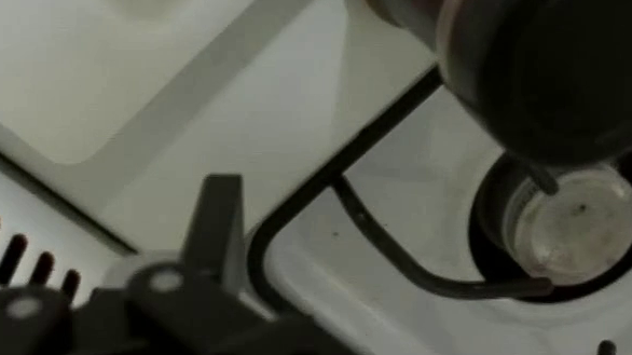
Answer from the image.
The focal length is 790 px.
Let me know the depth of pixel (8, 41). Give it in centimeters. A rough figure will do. 21 centimeters.
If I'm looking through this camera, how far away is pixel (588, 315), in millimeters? 397 millimeters.
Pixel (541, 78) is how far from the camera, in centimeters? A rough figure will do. 16 centimeters.
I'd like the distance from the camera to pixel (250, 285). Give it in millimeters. 318 millimeters.
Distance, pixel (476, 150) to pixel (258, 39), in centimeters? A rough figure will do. 11 centimeters.
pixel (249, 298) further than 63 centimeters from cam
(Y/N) N.
